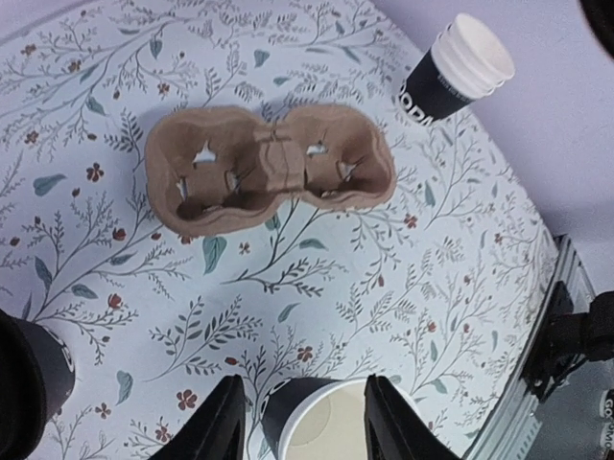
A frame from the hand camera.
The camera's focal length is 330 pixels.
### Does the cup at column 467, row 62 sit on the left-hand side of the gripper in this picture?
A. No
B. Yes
A. No

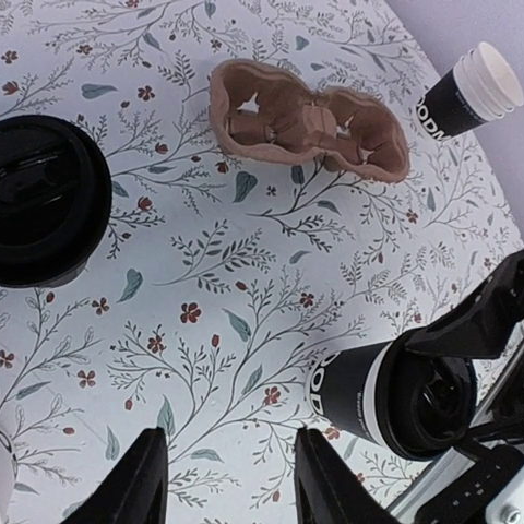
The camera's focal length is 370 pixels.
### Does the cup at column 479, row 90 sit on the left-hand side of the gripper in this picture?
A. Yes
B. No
B. No

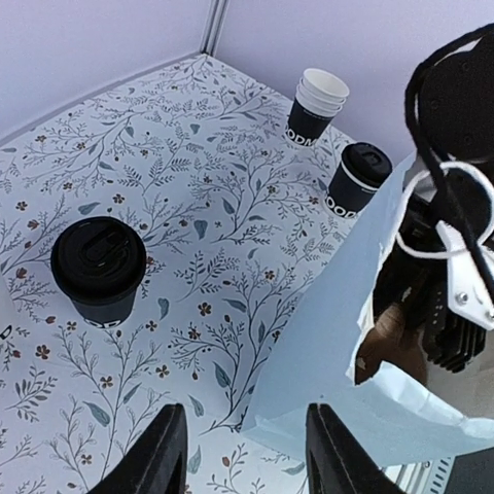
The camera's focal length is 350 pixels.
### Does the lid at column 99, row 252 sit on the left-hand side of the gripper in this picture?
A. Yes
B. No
A. Yes

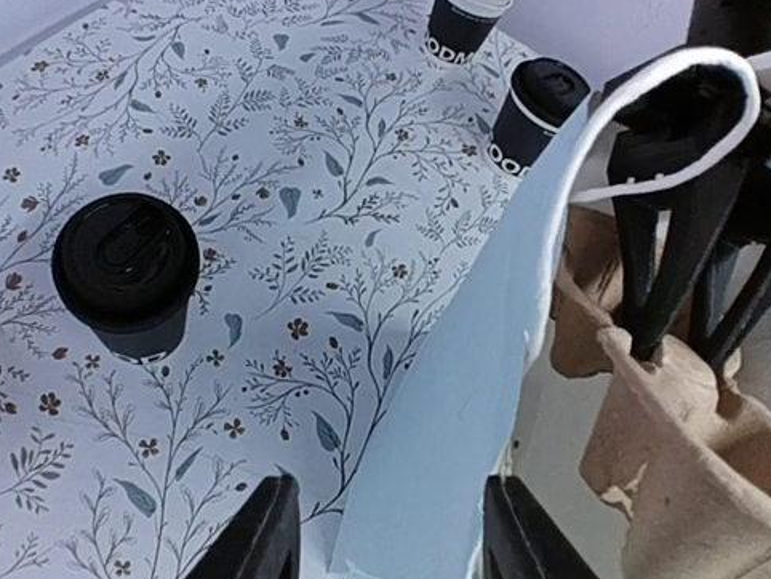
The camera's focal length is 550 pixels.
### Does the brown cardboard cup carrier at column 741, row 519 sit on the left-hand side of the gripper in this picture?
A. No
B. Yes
A. No

